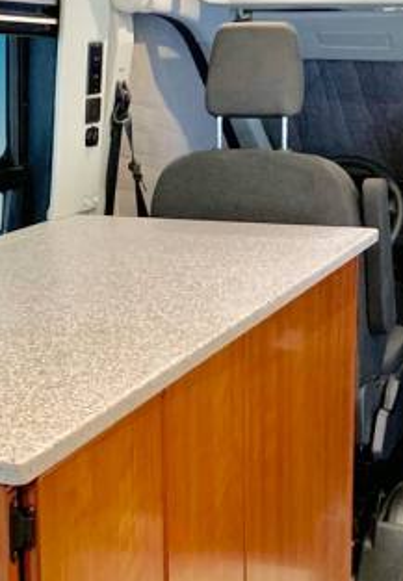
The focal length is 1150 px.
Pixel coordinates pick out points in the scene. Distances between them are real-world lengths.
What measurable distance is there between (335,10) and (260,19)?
0.30 m

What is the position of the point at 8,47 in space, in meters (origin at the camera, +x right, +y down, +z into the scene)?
(-0.57, -0.72, 3.36)

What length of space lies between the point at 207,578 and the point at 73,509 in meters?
0.55

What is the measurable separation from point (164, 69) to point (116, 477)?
2800 mm

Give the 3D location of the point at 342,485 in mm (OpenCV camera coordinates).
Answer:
(336, 466, 2799)

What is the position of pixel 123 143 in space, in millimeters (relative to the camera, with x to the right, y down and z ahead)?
(-267, -502, 3922)

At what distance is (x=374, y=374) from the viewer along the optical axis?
130 inches

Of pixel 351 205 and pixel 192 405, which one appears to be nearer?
pixel 192 405

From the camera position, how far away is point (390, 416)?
11.2 ft

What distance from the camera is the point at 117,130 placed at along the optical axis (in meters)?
3.70

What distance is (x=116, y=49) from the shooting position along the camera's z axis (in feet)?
11.8

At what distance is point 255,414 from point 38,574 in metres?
0.83

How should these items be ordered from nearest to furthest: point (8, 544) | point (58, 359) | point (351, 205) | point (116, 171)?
point (8, 544)
point (58, 359)
point (351, 205)
point (116, 171)

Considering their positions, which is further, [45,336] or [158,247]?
[158,247]

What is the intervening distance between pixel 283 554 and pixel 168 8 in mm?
2043

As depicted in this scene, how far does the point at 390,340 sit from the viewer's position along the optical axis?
3389mm

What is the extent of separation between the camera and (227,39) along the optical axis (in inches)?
127

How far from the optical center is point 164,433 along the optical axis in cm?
164

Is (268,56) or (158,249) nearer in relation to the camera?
(158,249)

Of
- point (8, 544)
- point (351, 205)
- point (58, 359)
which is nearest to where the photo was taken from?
point (8, 544)

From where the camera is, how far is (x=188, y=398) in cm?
173

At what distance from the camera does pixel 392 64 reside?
429cm

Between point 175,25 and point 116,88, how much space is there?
0.57 m
